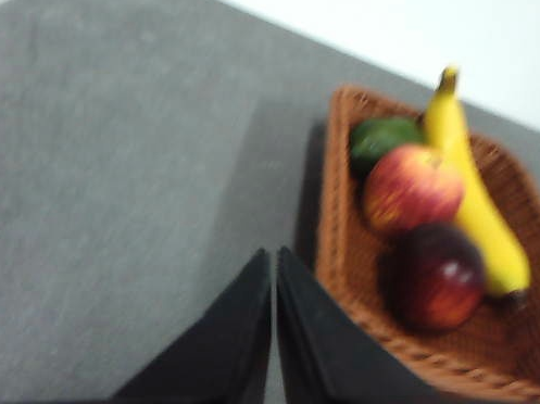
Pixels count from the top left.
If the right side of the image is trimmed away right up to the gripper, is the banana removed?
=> Yes
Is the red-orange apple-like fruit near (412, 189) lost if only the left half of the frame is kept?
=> Yes
